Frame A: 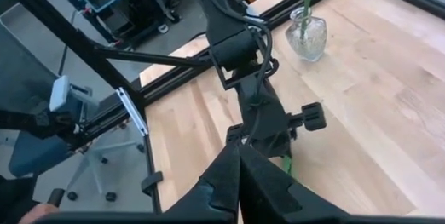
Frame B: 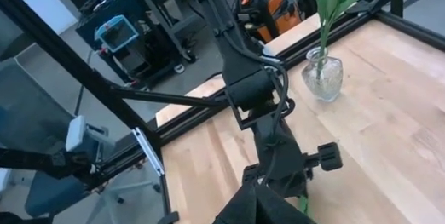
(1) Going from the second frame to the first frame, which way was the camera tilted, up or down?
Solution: down
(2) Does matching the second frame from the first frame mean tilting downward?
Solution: no
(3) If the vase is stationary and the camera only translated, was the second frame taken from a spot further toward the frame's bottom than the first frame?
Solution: no
